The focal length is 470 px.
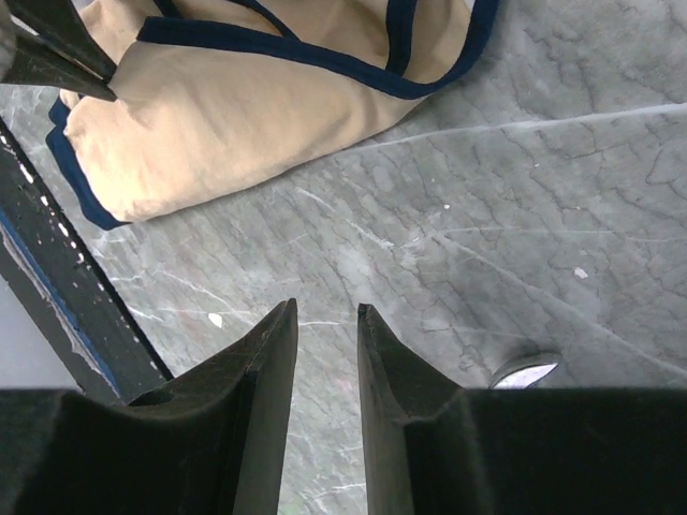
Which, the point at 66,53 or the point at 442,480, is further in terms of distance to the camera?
the point at 66,53

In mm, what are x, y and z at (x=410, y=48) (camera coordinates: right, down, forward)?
(21, -64, 143)

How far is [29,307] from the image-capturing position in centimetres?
35.7

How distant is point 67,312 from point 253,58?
10.51 inches

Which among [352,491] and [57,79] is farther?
[352,491]

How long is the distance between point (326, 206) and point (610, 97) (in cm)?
10.4

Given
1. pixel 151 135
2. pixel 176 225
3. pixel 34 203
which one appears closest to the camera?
pixel 151 135

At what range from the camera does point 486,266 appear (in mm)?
165

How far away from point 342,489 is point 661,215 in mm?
211

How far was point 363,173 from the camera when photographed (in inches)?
6.87

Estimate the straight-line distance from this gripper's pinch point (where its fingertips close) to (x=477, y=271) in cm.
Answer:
5.9

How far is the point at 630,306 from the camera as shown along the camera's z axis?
14.7cm

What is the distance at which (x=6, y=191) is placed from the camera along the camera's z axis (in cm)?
31.1

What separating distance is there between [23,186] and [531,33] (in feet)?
1.02

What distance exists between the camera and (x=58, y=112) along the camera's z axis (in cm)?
22.9

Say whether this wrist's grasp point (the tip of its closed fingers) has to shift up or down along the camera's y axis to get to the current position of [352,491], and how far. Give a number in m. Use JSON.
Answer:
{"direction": "down", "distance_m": 0.111}

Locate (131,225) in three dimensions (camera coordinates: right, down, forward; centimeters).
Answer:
(-11.8, -1.8, 25.9)

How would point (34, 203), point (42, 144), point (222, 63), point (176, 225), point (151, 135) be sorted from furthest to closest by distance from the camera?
1. point (34, 203)
2. point (42, 144)
3. point (176, 225)
4. point (151, 135)
5. point (222, 63)

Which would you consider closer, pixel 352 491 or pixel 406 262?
pixel 406 262

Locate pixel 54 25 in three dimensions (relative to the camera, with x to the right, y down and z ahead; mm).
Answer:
(-82, -66, 130)

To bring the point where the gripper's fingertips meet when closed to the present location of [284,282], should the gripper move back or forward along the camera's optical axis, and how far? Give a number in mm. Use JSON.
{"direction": "forward", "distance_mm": 68}

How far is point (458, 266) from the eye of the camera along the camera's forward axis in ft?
0.56

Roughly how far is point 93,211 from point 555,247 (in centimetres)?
20.7

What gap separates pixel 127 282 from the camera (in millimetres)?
284

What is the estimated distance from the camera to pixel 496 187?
0.500ft

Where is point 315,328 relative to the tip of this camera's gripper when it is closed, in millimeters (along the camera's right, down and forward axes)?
(-7, 16, 70)
